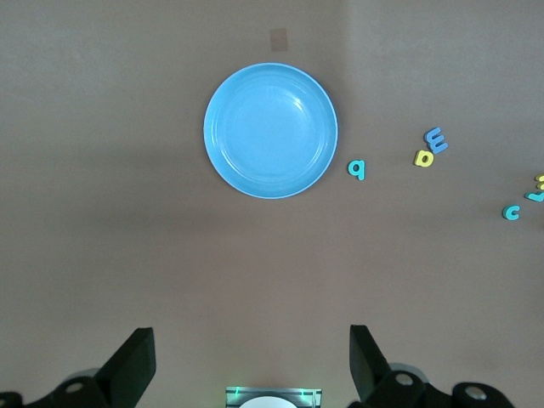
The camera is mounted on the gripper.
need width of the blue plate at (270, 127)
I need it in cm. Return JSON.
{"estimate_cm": 20}
